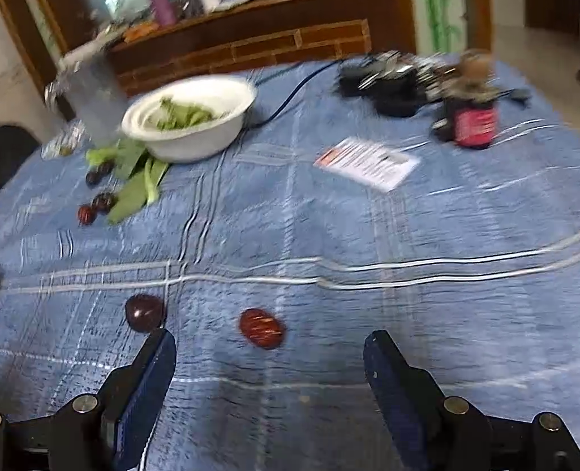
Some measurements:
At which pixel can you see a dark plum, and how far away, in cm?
(145, 312), 20.8 centimeters
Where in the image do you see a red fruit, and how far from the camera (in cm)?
(261, 328), 19.0 centimeters
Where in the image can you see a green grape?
I don't see any green grape in this image.
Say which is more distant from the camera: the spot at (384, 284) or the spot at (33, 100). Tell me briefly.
The spot at (33, 100) sits farther back.
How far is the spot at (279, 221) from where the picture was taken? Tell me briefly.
Approximately 26.7 centimeters.
